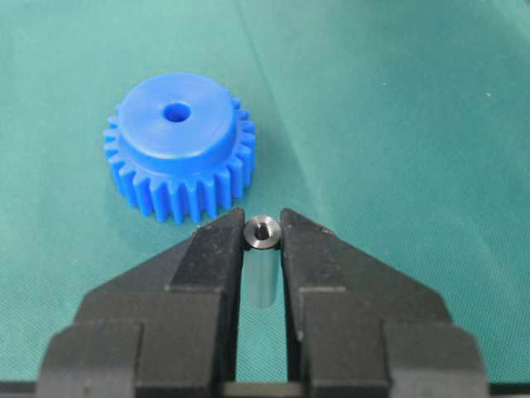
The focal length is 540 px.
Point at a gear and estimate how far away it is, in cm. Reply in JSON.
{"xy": [179, 136], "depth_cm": 26.5}
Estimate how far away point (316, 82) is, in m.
0.350
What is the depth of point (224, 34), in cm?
37.3
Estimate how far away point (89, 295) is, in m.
0.087
